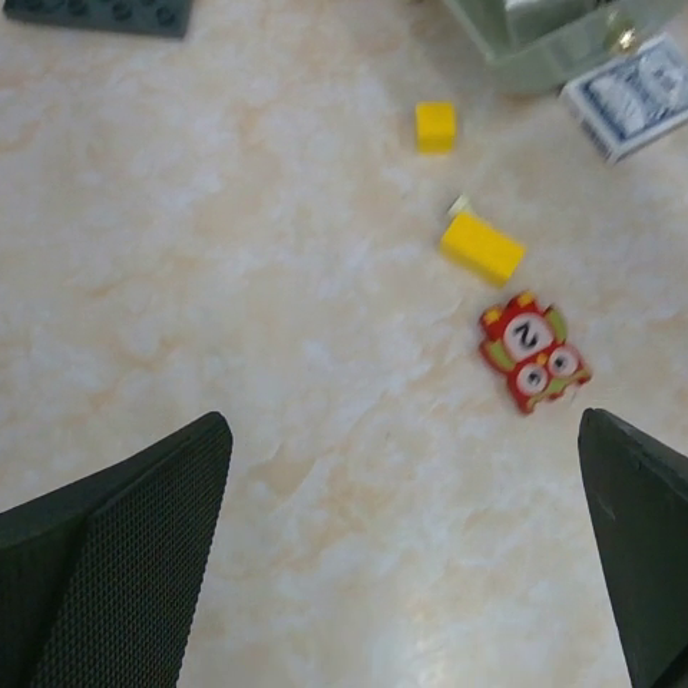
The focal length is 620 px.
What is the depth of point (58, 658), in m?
0.075
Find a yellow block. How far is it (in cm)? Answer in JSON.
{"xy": [480, 250], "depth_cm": 39.7}
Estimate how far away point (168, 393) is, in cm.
39.1
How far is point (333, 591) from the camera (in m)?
0.367
